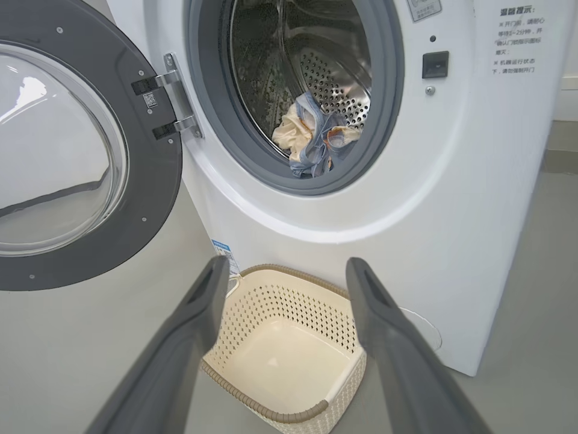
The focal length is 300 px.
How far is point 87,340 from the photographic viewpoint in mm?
670

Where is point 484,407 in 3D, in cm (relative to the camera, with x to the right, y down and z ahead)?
(27.5, 26.6, 40.8)

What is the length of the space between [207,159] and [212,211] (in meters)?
0.12

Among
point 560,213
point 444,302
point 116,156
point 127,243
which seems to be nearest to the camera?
point 444,302

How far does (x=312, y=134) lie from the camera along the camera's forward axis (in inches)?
17.71

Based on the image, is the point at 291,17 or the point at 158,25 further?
the point at 291,17

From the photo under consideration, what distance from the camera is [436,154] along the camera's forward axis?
0.30 metres

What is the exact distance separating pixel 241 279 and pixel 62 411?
0.42m

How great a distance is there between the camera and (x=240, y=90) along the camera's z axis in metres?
0.51

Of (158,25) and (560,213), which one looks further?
(560,213)

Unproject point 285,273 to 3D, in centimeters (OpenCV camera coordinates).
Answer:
(-0.6, 10.8, 55.2)

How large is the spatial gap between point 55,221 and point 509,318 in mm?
768

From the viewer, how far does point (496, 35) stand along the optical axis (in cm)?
21.7

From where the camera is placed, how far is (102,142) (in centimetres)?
42.9

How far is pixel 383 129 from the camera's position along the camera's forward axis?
32.3 cm

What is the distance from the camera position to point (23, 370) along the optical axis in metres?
0.63

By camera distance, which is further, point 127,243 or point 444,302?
point 127,243

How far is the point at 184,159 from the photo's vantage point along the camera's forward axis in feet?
1.87

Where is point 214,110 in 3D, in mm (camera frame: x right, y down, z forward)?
(-119, -171, 468)

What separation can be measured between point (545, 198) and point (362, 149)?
0.68 metres

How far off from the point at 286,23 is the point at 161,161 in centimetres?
37.8

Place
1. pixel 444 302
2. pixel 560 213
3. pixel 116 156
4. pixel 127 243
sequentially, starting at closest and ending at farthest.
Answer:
1. pixel 444 302
2. pixel 116 156
3. pixel 127 243
4. pixel 560 213

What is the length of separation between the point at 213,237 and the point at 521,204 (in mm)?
579
